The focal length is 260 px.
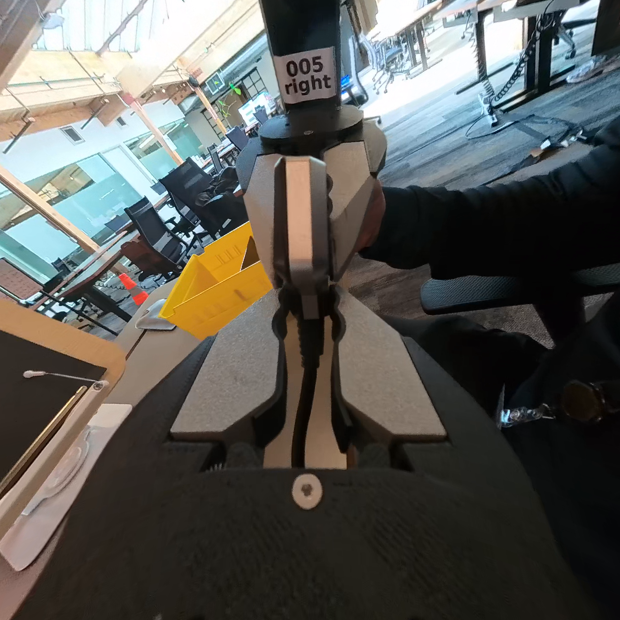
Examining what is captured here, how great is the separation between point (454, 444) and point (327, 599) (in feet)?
0.134

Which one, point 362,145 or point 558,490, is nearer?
point 362,145

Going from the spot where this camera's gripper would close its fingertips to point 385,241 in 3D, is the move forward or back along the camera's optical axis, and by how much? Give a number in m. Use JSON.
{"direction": "forward", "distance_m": 0.121}

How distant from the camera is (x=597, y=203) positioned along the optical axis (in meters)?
0.251

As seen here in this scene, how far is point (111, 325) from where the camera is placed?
377.9cm

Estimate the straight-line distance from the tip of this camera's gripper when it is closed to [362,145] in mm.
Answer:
89

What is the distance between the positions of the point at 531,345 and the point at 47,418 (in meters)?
0.674

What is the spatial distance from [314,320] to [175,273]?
3.420 m

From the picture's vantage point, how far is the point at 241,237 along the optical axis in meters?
0.568

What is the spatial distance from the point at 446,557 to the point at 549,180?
376mm

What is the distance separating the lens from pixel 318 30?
15.4cm

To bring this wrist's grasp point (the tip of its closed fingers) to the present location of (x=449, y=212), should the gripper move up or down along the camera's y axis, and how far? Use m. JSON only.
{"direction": "up", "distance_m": 0.089}

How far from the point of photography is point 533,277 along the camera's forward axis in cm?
31.9

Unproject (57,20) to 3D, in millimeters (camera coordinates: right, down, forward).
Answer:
(-3002, -3448, 3098)

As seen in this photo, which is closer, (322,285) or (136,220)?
(322,285)

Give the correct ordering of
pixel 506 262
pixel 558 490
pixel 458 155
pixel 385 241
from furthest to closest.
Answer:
pixel 458 155, pixel 506 262, pixel 385 241, pixel 558 490

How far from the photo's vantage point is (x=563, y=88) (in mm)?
1983

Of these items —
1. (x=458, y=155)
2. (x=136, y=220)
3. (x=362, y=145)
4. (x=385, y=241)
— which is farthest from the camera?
(x=136, y=220)

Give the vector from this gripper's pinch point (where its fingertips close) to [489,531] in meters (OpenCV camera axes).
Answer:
(0.032, 0.053, -0.108)

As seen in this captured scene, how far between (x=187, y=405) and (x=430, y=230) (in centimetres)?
28.3

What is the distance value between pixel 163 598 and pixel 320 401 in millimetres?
264

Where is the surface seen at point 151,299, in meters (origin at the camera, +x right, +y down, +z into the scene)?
(-0.548, -0.035, 0.900)

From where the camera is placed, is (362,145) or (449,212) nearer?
(362,145)

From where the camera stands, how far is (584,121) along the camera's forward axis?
1594mm

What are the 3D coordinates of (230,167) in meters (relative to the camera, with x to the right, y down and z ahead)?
(-0.668, -1.192, 2.175)

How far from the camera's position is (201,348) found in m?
0.089

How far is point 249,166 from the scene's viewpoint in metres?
0.159
